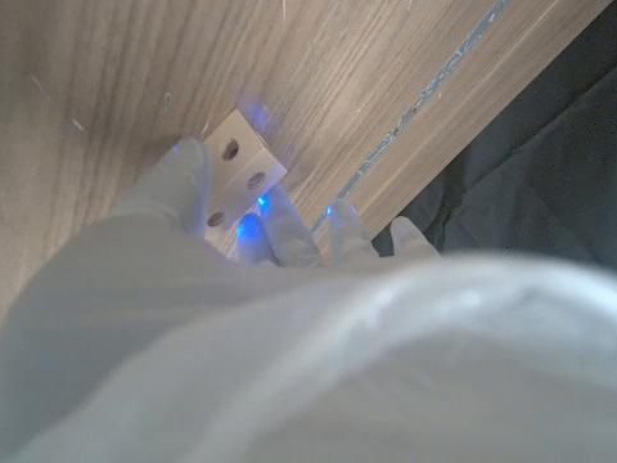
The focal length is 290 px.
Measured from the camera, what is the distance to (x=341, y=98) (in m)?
0.194

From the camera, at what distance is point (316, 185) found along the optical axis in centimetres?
26.3

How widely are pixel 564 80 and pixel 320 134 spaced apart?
0.428m

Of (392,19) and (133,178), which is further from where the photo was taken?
(392,19)

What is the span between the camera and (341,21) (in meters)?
0.150

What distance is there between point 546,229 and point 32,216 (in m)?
0.563

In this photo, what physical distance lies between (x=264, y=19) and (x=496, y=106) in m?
0.418

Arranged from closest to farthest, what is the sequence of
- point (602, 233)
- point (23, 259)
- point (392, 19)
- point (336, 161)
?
point (23, 259)
point (392, 19)
point (336, 161)
point (602, 233)

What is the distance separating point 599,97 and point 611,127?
1.63 inches

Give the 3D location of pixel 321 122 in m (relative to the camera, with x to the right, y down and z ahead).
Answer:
(0.009, -0.069, 0.201)

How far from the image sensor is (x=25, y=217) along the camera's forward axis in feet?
0.400

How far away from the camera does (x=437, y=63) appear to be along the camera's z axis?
0.236m

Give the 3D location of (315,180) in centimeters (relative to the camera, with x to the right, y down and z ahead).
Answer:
(0.6, -4.1, 25.4)

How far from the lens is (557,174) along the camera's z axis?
1.390 ft

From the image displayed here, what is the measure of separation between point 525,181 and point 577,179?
0.191 ft

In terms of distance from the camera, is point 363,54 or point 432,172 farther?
point 432,172

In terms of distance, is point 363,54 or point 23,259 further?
point 363,54

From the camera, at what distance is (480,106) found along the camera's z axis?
1.226ft

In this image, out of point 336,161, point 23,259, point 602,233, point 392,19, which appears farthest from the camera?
point 602,233

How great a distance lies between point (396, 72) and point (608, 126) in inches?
15.12

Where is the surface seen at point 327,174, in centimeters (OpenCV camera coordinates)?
(1.6, -4.7, 26.0)

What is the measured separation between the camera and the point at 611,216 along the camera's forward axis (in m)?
0.395

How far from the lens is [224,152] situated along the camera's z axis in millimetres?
147
